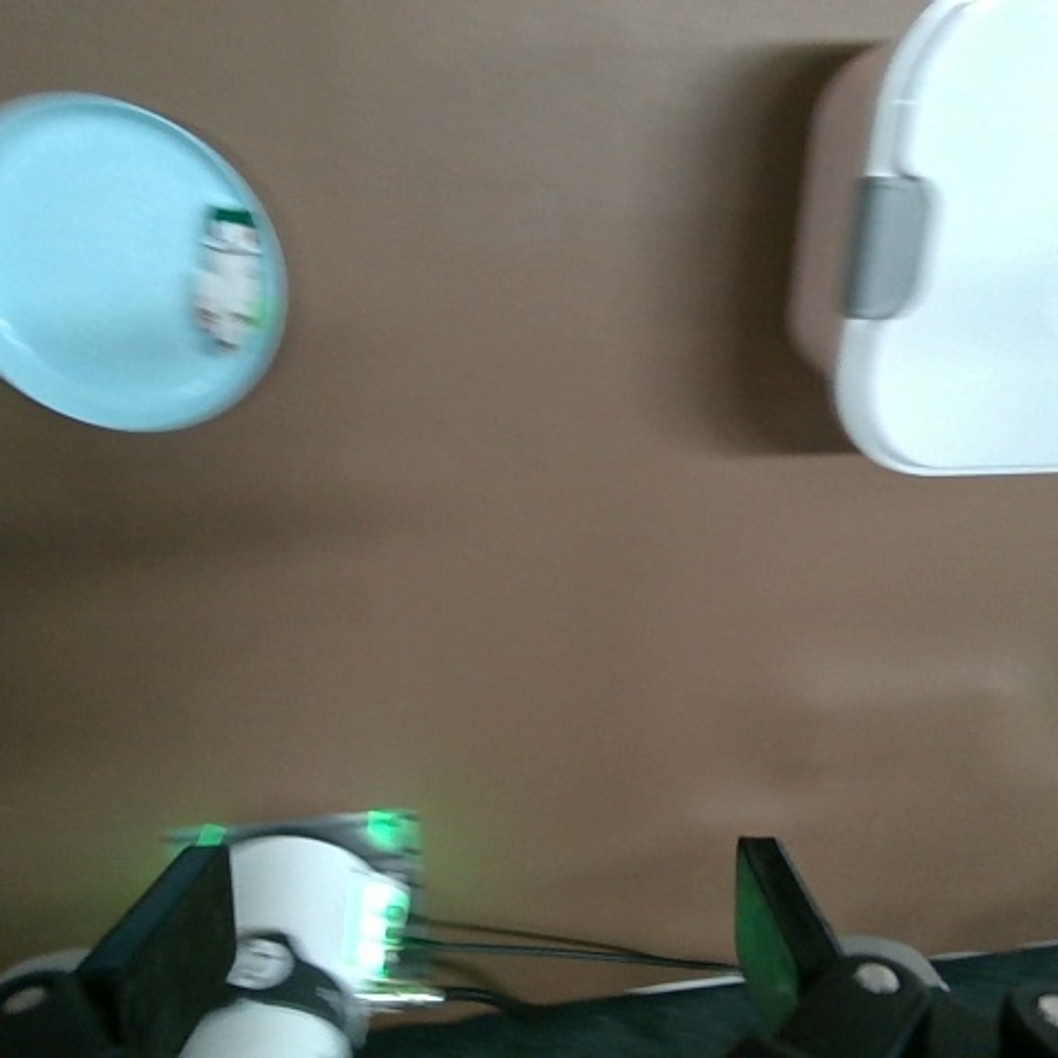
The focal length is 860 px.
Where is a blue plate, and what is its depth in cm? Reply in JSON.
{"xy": [73, 203], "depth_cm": 48.4}
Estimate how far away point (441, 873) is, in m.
0.74
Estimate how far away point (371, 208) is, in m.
0.51
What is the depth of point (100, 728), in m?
0.63
